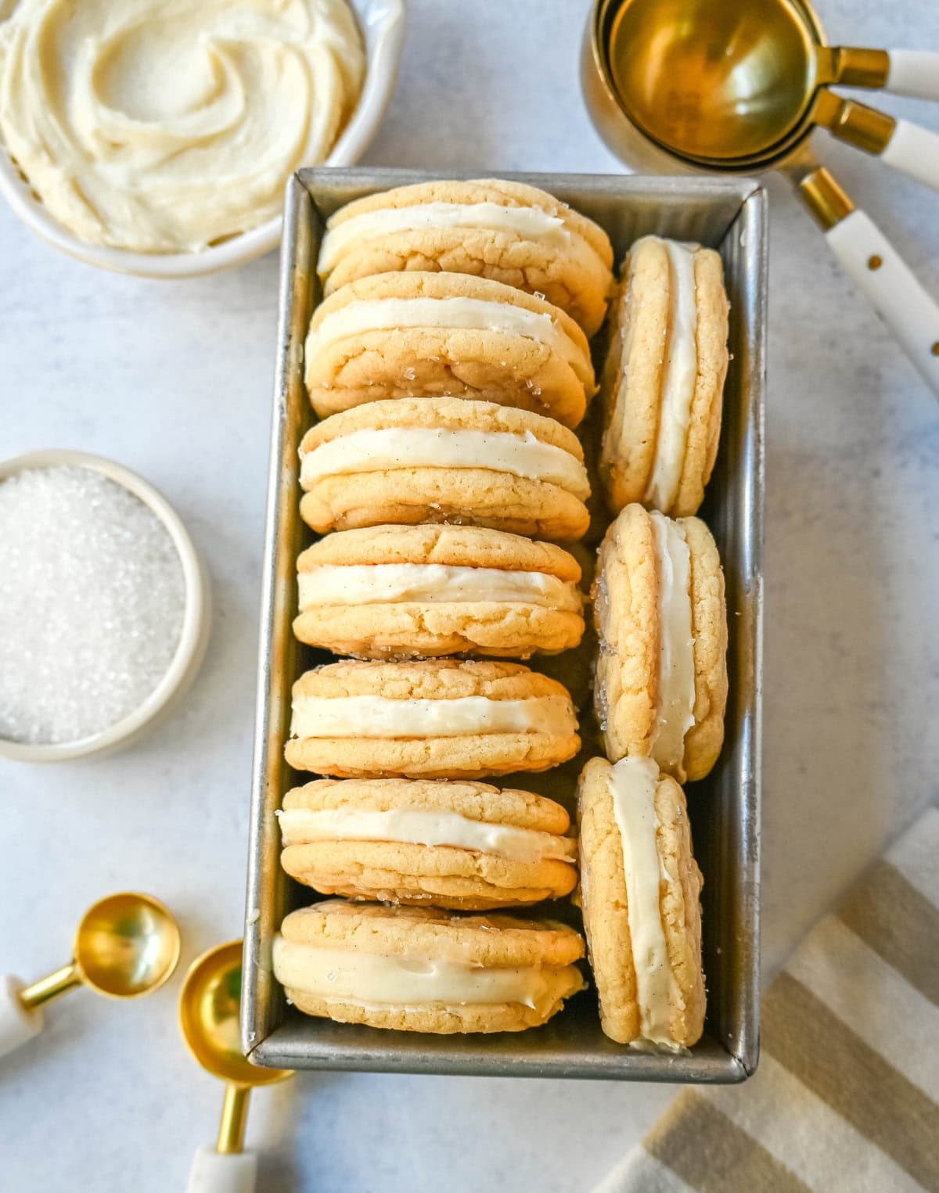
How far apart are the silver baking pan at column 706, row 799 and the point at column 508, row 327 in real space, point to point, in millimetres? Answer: ~135 millimetres
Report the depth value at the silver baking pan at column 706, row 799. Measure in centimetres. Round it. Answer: It's 40 centimetres away.
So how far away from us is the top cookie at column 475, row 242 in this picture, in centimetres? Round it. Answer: I'd estimate 38 centimetres.
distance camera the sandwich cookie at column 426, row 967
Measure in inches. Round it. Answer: 14 inches.
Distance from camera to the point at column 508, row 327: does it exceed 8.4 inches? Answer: Yes
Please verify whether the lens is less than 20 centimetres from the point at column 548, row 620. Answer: No
